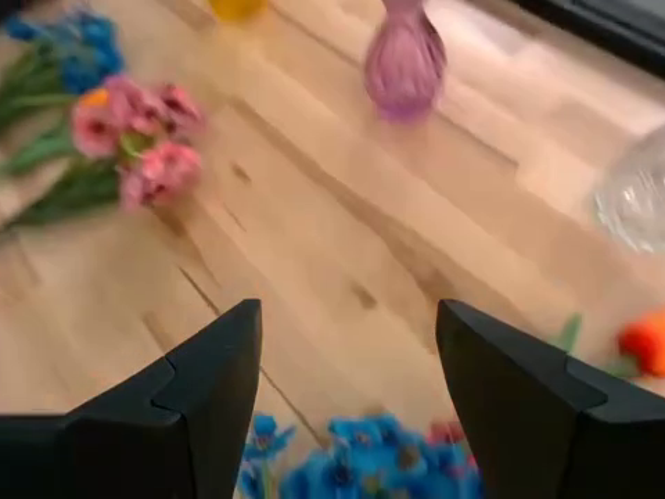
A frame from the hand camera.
[request] depth from camera for the spot at pixel 438,452
[reply] Approximately 24.3 cm
[request] distance camera the spot at pixel 510,197
[reply] Approximately 32.0 cm
[request] The spot at pixel 510,197 to the spot at pixel 621,129, how far?
[reply] Approximately 9.9 cm
[request] Depth comparison between the spot at pixel 547,22 and the spot at pixel 263,325: which is farther?
[reply] The spot at pixel 547,22
[request] Along the viewing direction, how far away is the spot at pixel 621,129?
[reply] Approximately 33.0 cm
